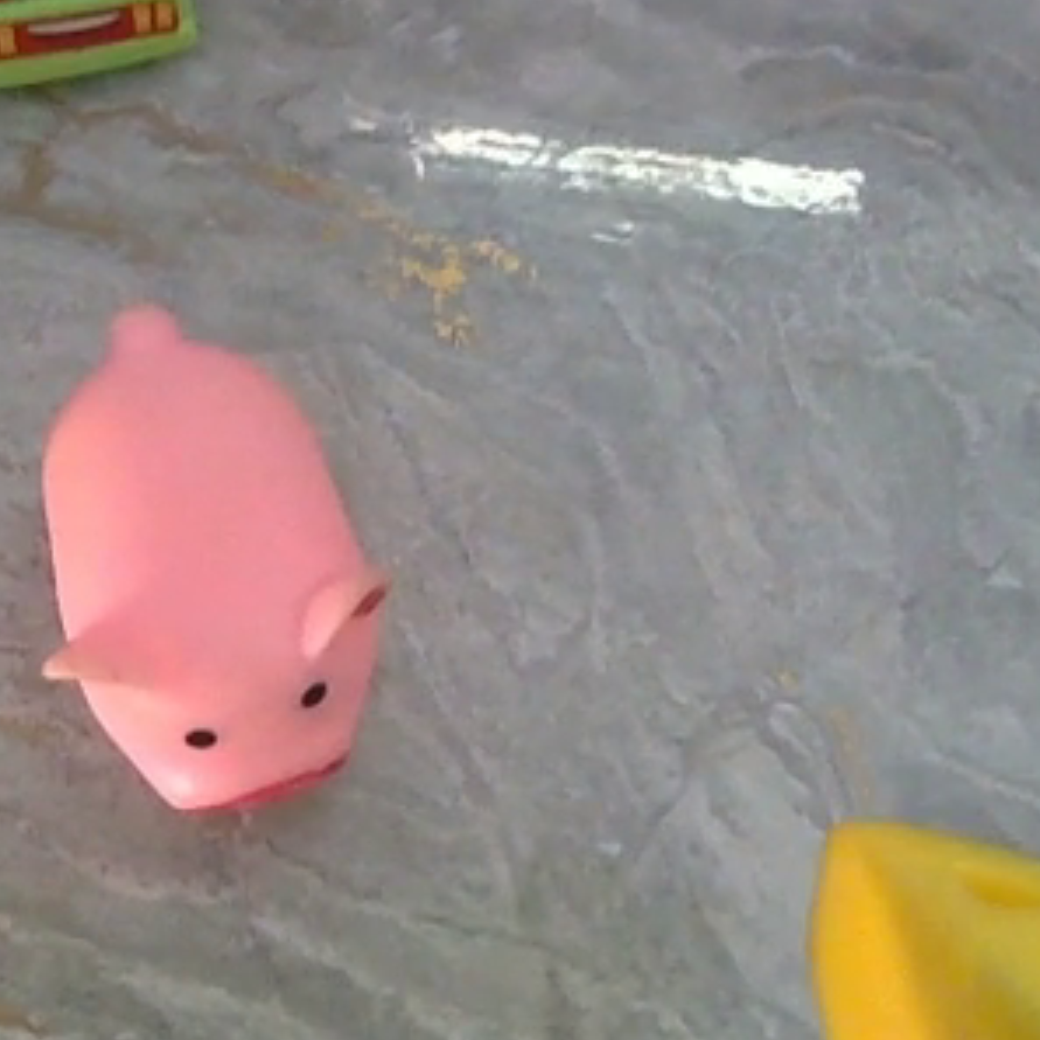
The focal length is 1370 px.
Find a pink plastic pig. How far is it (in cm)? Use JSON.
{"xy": [222, 593], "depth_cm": 12.9}
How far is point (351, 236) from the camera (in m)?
0.167
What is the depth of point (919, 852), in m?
0.084
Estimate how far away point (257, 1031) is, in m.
0.138
